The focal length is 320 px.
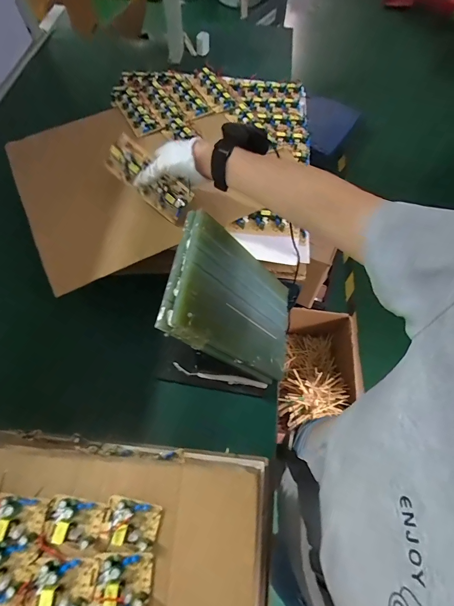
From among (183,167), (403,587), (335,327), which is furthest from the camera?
(335,327)

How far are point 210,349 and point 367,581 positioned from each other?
27.2cm

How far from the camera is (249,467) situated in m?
0.435

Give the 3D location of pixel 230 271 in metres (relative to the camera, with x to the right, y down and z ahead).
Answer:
(0.006, -0.047, 0.476)

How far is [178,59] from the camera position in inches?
39.02

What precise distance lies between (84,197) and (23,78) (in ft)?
2.645

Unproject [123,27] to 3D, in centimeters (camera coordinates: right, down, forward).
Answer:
(-47.8, -127.0, 145.9)

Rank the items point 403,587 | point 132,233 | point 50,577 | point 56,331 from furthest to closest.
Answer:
1. point 56,331
2. point 132,233
3. point 50,577
4. point 403,587

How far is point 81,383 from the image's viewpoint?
2.699 feet

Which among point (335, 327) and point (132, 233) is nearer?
point (132, 233)

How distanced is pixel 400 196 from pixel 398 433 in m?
2.440

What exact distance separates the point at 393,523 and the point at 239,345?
0.274 metres

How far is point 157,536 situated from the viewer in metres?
0.295

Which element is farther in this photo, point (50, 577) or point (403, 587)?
point (50, 577)

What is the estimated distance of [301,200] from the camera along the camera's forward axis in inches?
15.29

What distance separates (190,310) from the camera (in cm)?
38.9

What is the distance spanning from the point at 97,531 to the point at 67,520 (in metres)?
0.029

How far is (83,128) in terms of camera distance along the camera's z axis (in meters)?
0.636

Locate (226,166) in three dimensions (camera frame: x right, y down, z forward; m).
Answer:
(0.000, -0.184, 0.425)

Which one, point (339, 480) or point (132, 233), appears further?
point (132, 233)

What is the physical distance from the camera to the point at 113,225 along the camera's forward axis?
1.834 ft

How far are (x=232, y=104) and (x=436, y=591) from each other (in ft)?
2.479

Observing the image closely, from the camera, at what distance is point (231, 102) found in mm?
656
